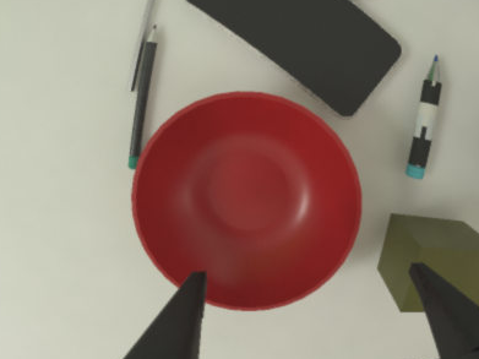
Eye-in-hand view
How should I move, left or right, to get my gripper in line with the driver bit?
left
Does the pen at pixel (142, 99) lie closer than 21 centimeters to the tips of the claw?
yes
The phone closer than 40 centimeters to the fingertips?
yes
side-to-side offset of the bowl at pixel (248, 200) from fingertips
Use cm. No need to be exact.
left by 3 centimeters
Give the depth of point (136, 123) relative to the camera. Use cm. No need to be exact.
about 22 centimeters
